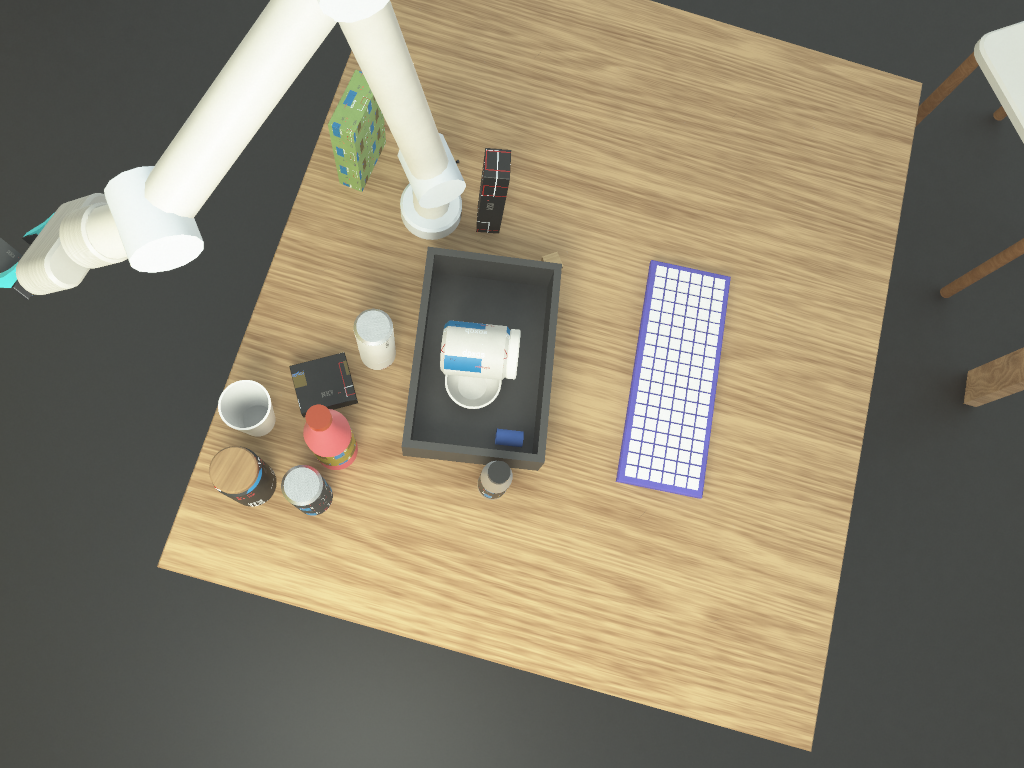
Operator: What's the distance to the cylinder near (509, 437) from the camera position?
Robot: I'd say 1.3 m.
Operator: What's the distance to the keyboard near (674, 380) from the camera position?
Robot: I'd say 1.3 m.
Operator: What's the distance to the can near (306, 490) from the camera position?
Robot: I'd say 1.1 m.
